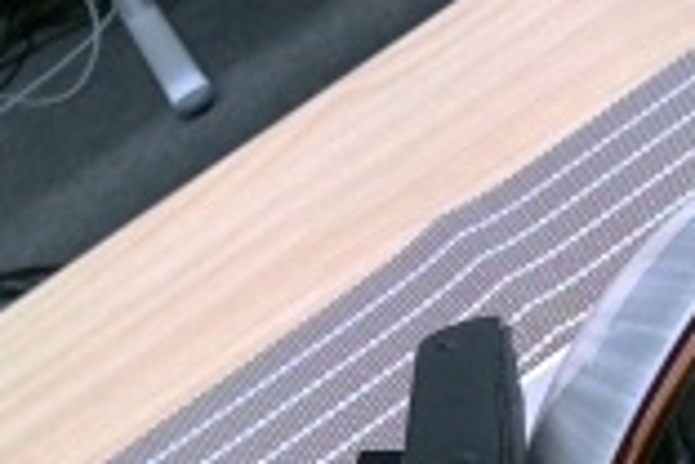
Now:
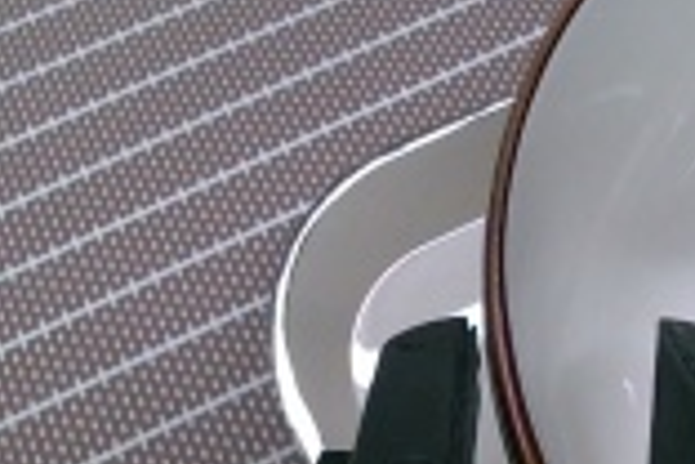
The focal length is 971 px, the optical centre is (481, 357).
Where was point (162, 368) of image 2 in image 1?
out of view
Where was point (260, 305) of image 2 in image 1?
out of view
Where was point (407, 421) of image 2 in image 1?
on the gripper
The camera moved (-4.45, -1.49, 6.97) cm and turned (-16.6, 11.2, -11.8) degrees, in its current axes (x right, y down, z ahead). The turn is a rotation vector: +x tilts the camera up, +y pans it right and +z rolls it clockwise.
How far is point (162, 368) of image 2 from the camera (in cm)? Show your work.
Same point in image 1: out of view, so can't triangulate
Estimated depth ~ 15.7 cm
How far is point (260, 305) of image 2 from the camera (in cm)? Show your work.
Same point in image 1: out of view, so can't triangulate
Estimated depth ~ 16.1 cm
